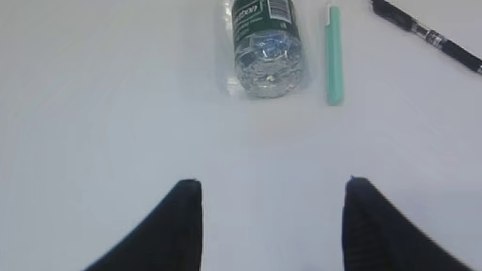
the teal pen-shaped stick forward separation from the fingertips along the gripper's axis (centimetres): 28.2
TCP lateral offset to the teal pen-shaped stick (centimetres; count right as positive): 5.9
